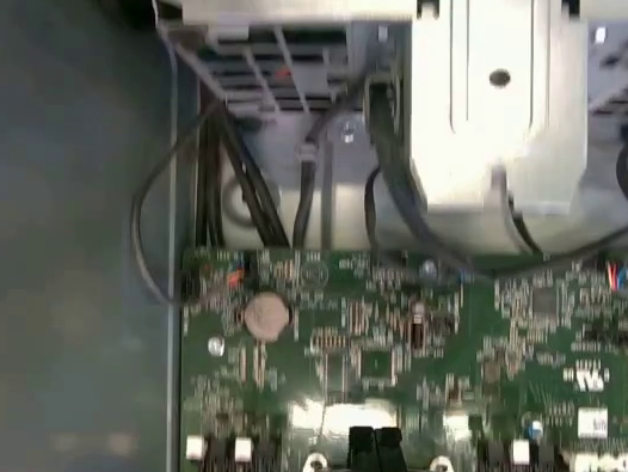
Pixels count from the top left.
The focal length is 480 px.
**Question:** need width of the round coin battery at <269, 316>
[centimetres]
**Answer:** 2.2cm

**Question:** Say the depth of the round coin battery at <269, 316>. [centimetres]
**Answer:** 20.7cm

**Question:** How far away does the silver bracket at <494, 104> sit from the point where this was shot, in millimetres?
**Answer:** 128mm

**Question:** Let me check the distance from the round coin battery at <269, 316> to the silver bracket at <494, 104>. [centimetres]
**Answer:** 12.7cm

